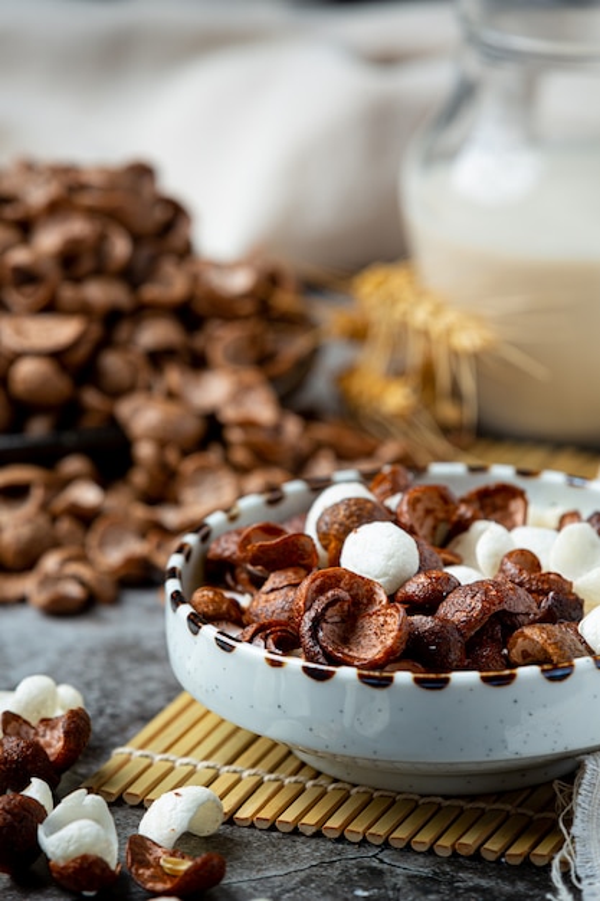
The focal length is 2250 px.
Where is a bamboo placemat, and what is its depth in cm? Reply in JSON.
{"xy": [318, 796], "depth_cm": 62.5}
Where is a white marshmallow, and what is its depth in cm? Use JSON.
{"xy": [182, 815], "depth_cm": 59.2}
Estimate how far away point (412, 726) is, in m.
0.577
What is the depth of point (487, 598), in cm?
58.9
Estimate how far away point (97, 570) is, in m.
0.784
